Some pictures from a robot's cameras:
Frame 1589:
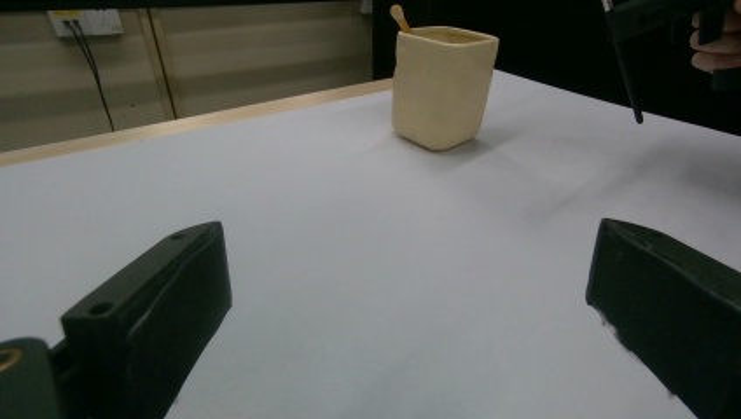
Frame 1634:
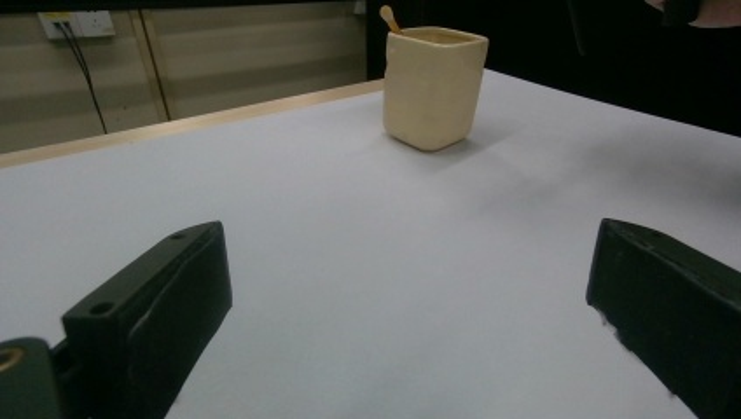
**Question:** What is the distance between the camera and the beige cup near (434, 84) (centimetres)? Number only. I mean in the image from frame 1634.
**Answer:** 36.2

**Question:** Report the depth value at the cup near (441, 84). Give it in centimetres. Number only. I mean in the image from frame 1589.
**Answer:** 36.2

